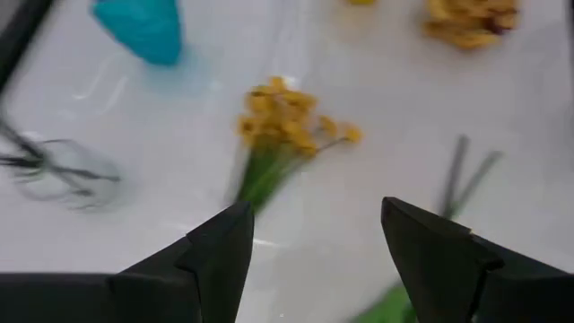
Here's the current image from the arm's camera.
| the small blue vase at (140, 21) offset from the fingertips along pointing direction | 23.2 centimetres |
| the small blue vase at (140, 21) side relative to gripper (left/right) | left |
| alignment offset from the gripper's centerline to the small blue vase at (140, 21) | left: 16.5 centimetres, then up: 9.2 centimetres |
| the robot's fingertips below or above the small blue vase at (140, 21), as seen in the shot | below |
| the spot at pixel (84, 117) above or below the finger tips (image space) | above |
